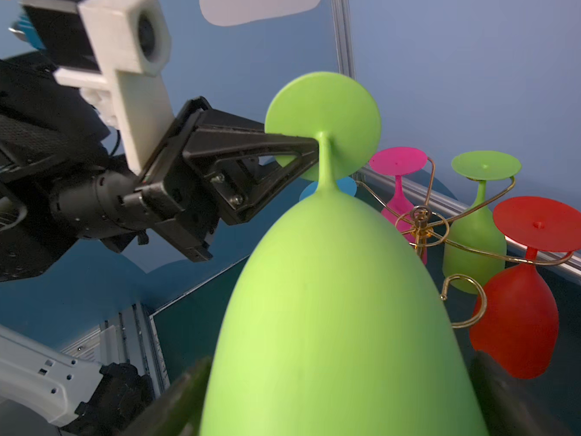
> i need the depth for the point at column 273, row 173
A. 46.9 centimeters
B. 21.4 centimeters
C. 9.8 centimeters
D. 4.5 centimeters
B. 21.4 centimeters
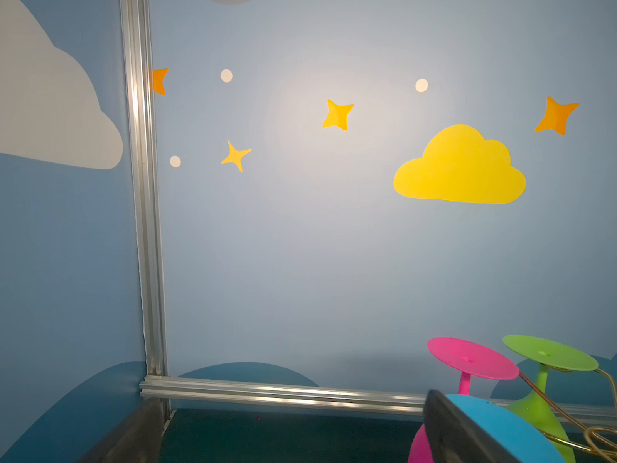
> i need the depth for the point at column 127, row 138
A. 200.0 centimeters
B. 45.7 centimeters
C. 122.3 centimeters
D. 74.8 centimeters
B. 45.7 centimeters
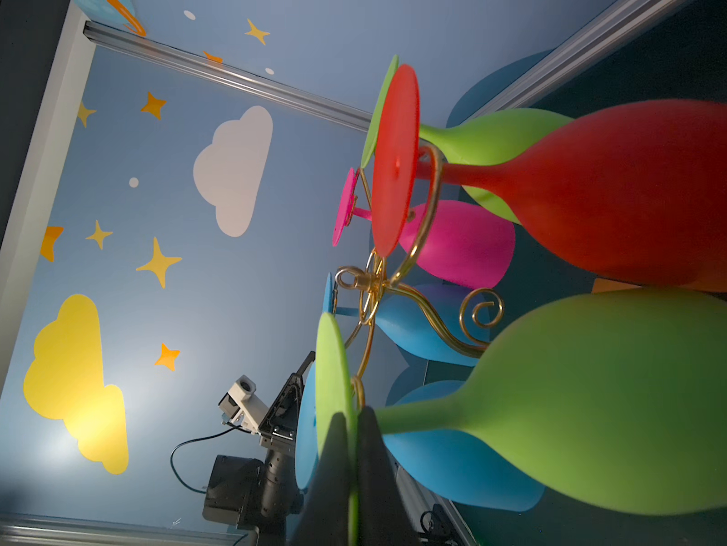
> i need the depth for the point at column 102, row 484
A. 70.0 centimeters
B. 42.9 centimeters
A. 70.0 centimeters
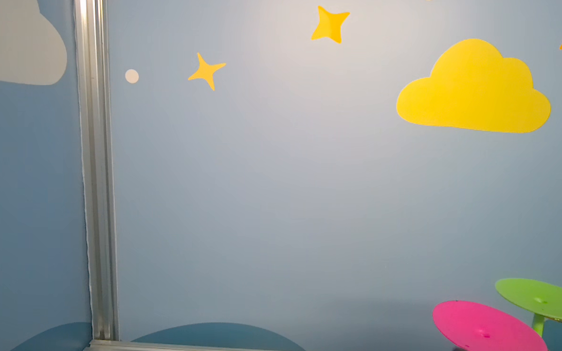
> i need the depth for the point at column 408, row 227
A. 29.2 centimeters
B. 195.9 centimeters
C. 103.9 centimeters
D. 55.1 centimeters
D. 55.1 centimeters
